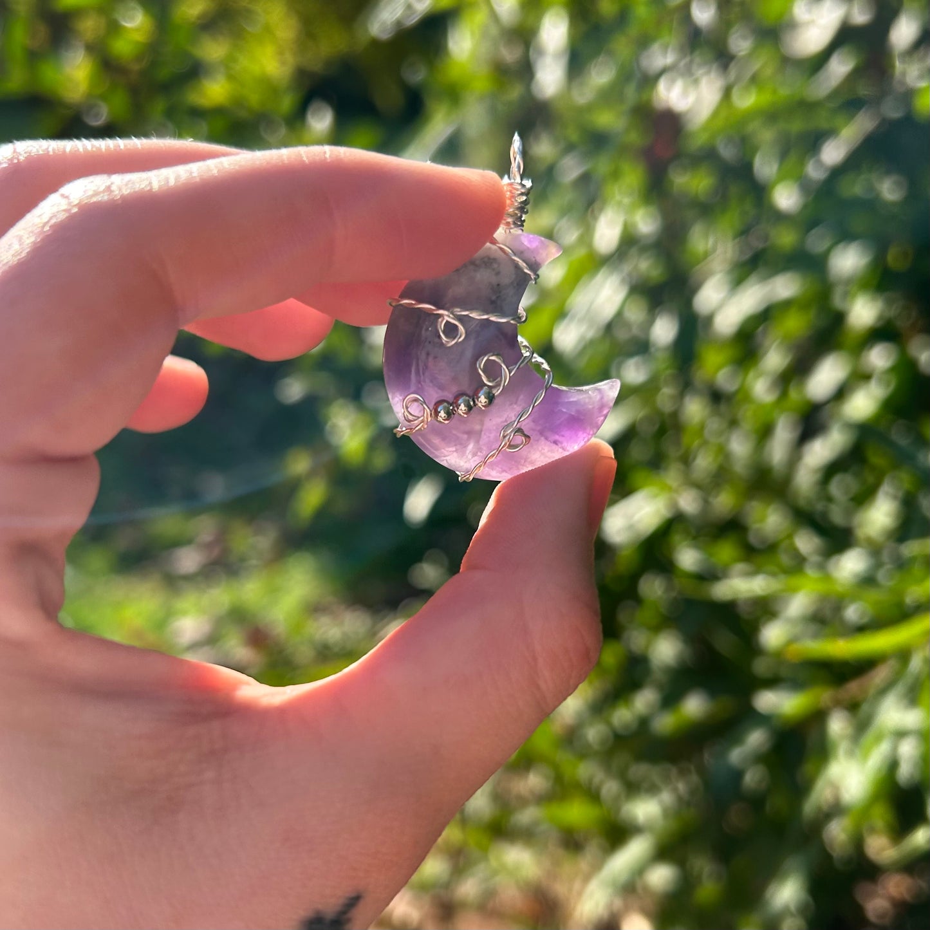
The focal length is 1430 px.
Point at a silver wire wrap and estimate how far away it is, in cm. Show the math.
Pixel: (457, 334)
Opposite edges: (460, 479), (519, 136)
Span in the image = sqrt((519 - 460)**2 + (479 - 136)**2) = 348 px
Physical span ~ 4.5 cm
Distance from the camera = focal length * physical span / span in the image = 1430 * 4.5 / 348 = 18.5 cm
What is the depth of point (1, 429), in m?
0.16
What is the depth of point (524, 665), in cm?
17.2
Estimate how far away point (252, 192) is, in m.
0.18
